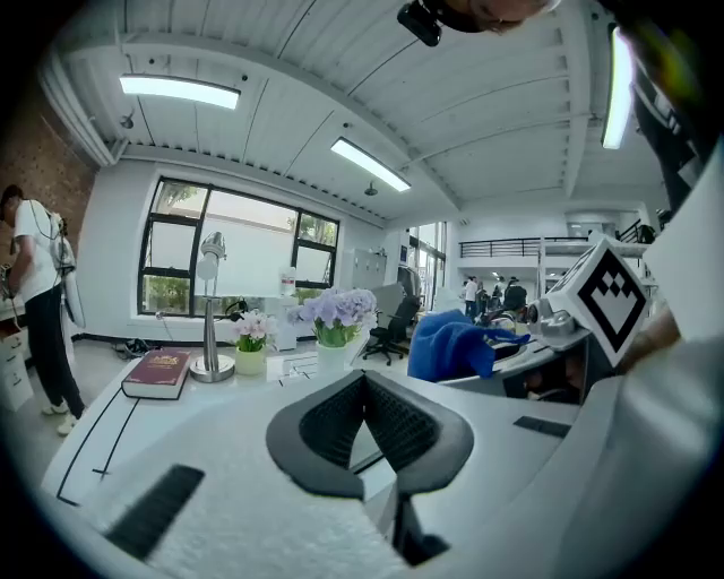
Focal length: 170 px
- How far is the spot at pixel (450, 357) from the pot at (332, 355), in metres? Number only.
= 0.22
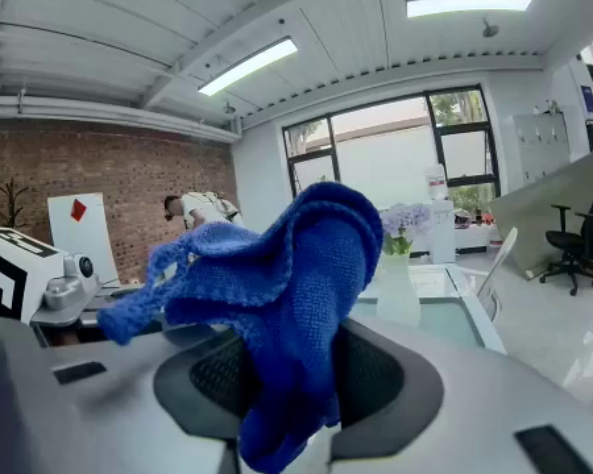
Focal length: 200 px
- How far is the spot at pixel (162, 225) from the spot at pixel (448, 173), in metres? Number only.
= 4.50
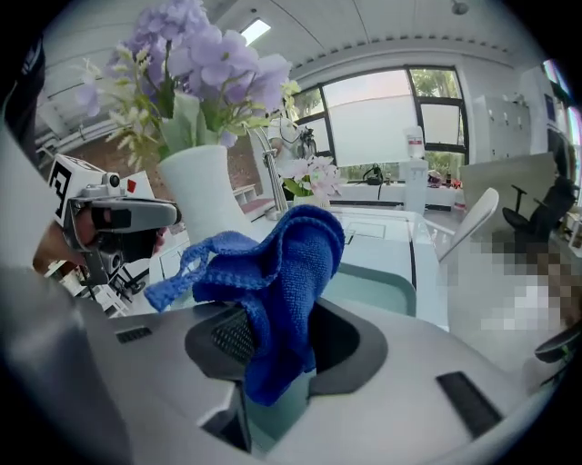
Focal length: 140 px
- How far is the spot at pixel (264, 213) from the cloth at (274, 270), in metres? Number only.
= 0.54
